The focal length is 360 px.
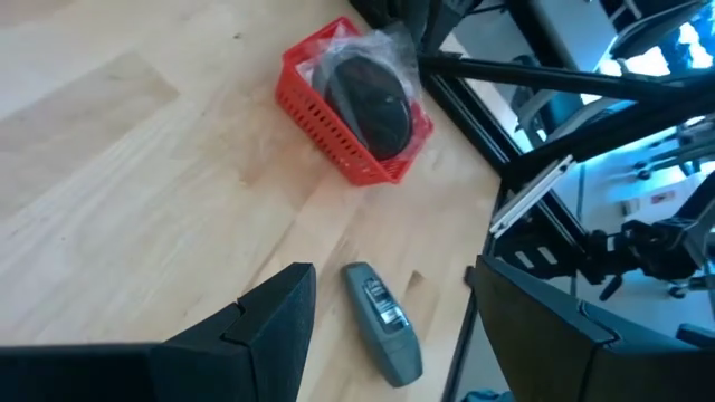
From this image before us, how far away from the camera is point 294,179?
1.118ft

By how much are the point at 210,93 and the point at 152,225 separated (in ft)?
0.419

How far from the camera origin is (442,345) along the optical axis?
0.388m

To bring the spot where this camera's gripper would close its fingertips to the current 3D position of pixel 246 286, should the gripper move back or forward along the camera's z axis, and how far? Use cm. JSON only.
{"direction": "forward", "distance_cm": 17.4}

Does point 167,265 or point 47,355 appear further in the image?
point 167,265

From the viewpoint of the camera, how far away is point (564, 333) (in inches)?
2.57

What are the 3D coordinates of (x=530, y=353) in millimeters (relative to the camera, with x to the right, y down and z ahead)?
(36, 32, 77)

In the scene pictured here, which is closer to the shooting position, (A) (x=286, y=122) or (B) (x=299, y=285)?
(B) (x=299, y=285)

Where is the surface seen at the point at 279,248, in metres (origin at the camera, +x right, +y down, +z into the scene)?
(-0.069, 0.037, 0.310)

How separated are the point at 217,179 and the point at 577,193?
319.3 centimetres

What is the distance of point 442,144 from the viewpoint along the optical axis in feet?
1.652

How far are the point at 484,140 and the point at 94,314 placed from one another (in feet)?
1.649

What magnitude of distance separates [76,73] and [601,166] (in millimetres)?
3973

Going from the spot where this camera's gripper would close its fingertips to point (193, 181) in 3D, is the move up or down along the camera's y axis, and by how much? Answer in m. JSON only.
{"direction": "up", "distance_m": 0.038}

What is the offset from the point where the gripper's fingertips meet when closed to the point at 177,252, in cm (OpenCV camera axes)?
(-14.3, 1.6, 15.1)

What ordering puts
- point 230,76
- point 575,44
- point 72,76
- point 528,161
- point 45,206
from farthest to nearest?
1. point 575,44
2. point 528,161
3. point 230,76
4. point 72,76
5. point 45,206

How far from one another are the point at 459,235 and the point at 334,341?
0.227 m

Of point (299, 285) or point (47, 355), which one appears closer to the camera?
point (47, 355)

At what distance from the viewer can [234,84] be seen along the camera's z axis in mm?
333

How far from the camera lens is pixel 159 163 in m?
0.272

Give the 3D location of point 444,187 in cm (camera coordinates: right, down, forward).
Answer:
(11.0, -2.3, 47.5)

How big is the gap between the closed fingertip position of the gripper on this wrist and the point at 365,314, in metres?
0.213

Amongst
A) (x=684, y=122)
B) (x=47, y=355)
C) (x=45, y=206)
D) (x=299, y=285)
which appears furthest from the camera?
(x=684, y=122)

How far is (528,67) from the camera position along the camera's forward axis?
448 mm

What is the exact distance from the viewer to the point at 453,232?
0.458 metres

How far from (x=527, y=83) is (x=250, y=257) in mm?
391

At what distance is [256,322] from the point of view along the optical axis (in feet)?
0.216
